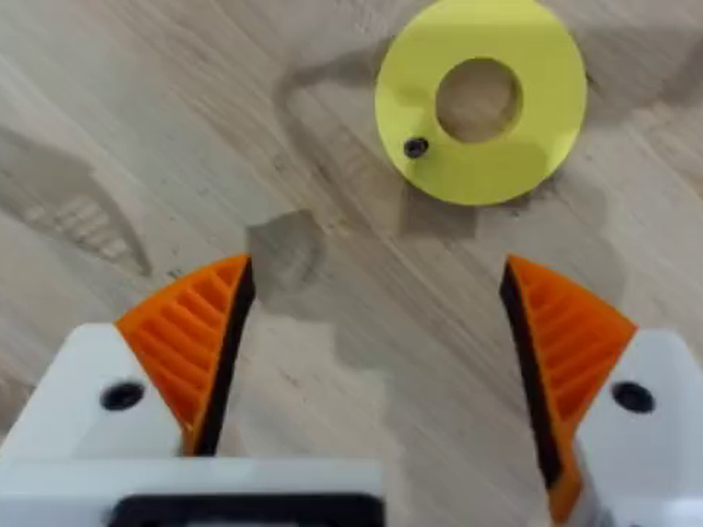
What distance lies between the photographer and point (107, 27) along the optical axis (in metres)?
0.252

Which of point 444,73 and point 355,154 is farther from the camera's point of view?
point 355,154

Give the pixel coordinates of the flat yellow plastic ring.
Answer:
[481,100]

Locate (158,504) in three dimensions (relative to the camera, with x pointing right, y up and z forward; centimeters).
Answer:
(-4.0, -5.0, 11.2)

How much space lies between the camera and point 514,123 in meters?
0.232

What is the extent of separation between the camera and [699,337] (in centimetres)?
26.5

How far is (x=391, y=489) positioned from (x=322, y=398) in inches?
2.73

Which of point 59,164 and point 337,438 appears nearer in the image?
point 59,164

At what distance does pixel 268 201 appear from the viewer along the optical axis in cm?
26.9

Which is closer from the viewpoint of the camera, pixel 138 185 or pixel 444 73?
pixel 444 73

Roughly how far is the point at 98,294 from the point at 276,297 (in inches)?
3.87

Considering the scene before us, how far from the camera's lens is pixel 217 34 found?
9.75 inches

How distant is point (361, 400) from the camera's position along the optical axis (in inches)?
11.67

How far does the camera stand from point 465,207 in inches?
10.19

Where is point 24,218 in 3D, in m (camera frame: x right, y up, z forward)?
(-0.173, 0.024, 0.286)

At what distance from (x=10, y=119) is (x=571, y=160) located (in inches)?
10.83

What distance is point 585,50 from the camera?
9.17 inches

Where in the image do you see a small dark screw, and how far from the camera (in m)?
(415,147), 0.230 m

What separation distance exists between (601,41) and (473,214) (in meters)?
0.093
